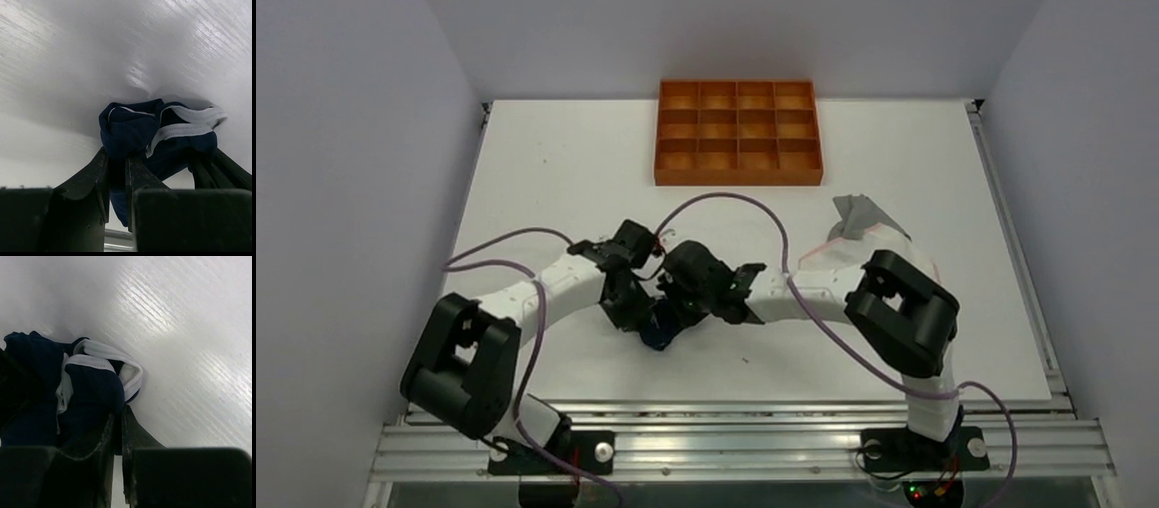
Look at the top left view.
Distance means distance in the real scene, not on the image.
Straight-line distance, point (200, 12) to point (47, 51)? Approximately 3.4 inches
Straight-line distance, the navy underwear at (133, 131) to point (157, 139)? Approximately 1.0 inches
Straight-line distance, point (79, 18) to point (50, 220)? Approximately 4.0 inches
